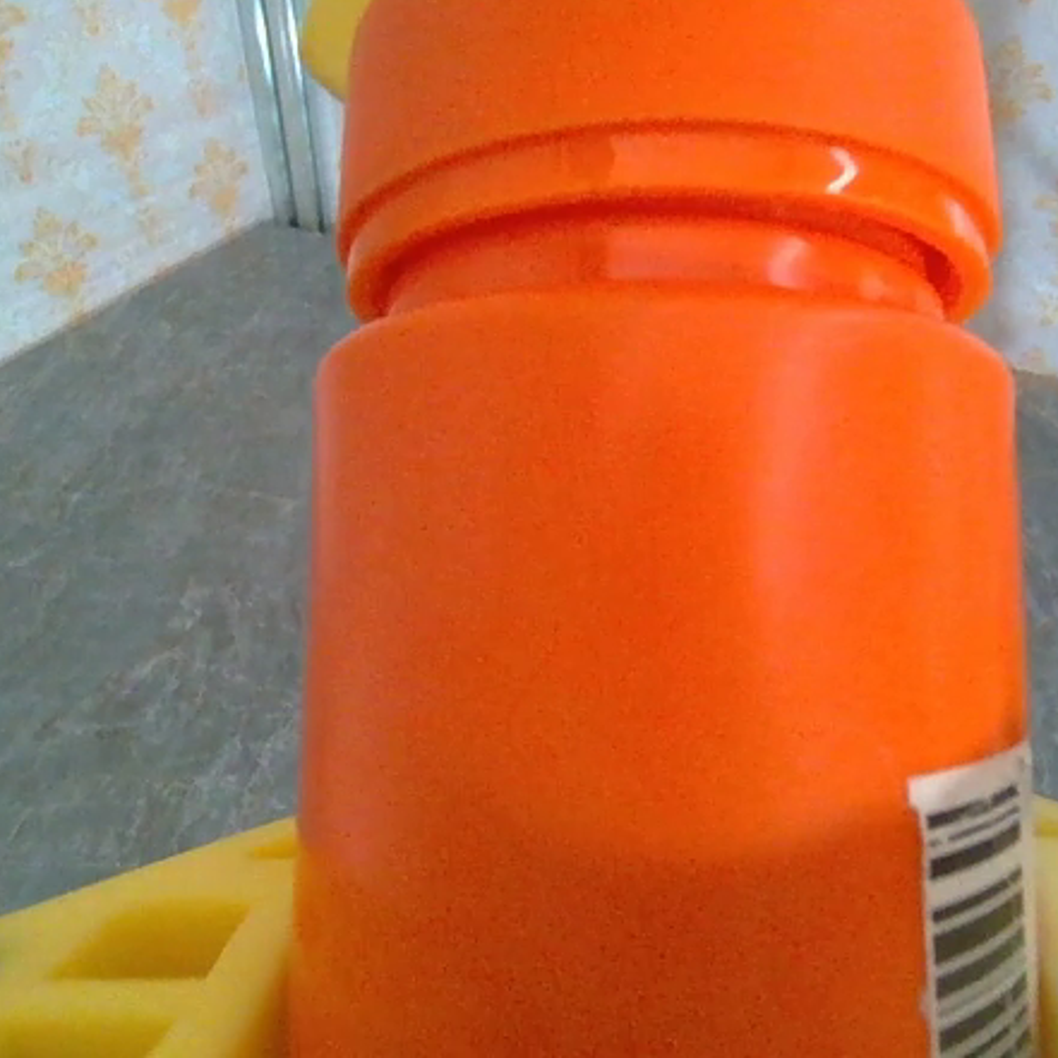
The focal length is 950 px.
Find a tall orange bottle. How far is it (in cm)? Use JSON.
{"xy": [663, 759], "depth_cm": 4.7}
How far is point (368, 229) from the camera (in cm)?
6.1
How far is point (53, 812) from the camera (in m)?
0.308
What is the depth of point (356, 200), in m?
0.060
